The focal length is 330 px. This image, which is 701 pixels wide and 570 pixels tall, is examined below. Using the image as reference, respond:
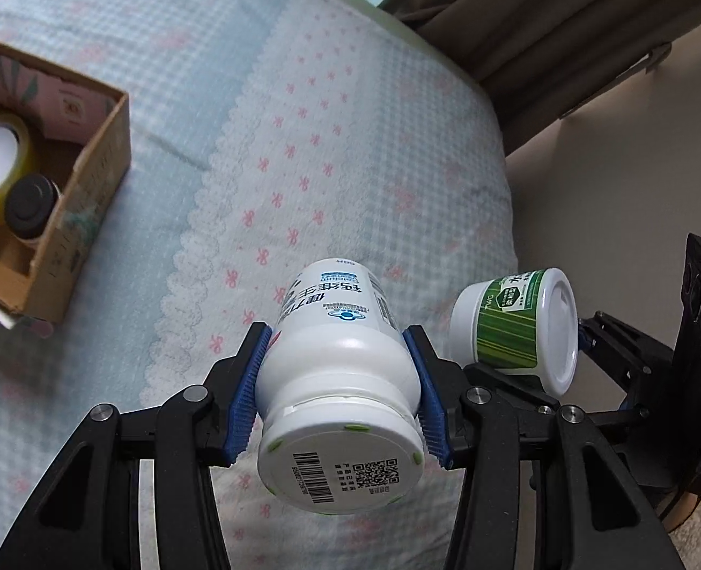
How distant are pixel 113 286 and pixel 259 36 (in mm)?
358

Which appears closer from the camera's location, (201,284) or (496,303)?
(496,303)

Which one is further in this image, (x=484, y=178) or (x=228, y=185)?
(x=484, y=178)

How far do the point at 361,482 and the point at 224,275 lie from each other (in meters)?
0.24

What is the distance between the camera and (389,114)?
1.388 ft

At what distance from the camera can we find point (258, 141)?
1.034 ft

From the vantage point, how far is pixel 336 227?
1.146 feet

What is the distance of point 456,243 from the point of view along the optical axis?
0.44 metres

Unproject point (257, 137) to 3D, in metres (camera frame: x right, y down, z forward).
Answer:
(-0.098, -0.155, 0.315)

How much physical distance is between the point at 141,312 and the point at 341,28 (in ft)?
1.62

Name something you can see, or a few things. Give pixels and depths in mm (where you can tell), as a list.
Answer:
- cardboard box [86,199]: 170 mm
- white vitamin bottle [338,382]: 80 mm
- dark-lidded jar [29,205]

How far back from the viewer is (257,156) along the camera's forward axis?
312 millimetres

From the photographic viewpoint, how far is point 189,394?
0.08 metres

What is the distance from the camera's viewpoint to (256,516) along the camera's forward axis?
244mm

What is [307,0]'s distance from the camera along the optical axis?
1.264ft

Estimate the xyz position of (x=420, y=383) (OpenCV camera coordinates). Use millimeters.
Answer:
(21, 30, 95)

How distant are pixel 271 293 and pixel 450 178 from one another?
1.048 ft

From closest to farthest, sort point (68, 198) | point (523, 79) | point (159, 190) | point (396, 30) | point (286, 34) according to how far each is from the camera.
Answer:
point (68, 198)
point (159, 190)
point (286, 34)
point (396, 30)
point (523, 79)
